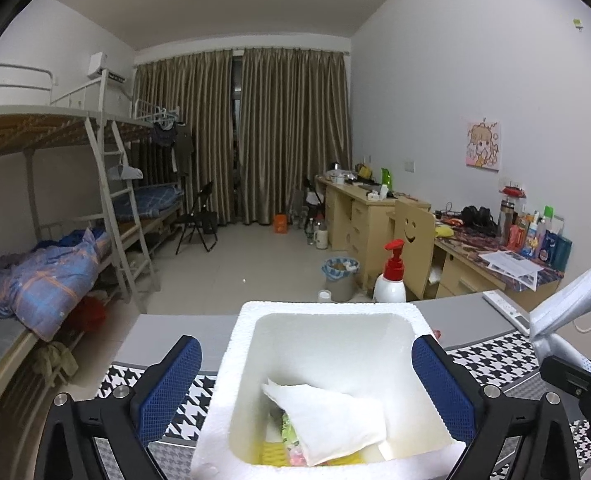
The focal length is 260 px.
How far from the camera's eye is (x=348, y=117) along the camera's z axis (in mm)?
3493

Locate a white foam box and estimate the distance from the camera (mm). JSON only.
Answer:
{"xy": [328, 310], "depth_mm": 232}

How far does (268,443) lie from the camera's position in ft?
0.62

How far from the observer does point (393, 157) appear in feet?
7.86

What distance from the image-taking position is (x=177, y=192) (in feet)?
10.61

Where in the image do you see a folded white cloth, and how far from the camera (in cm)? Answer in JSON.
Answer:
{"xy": [333, 421], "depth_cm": 18.5}

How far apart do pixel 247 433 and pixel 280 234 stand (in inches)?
128.20

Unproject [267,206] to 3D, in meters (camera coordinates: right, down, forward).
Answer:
(-0.415, -0.490, 3.738)

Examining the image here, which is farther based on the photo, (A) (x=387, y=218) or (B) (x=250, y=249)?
(B) (x=250, y=249)

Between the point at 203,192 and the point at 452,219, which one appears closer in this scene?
the point at 452,219

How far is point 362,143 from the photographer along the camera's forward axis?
10.589ft

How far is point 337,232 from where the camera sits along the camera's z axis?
2.69 meters

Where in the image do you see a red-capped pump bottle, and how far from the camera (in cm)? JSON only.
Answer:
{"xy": [391, 280], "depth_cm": 31.7}

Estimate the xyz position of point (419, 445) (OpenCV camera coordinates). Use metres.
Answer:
(0.106, 0.174, 0.145)

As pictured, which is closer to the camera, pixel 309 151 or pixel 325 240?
pixel 325 240

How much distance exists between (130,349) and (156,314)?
1527 millimetres

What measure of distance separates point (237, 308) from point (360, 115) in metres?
2.92

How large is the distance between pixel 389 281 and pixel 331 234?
2485 mm

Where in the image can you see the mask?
[572, 297]

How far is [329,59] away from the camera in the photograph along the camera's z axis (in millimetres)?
3167

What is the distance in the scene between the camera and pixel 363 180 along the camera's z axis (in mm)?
2827
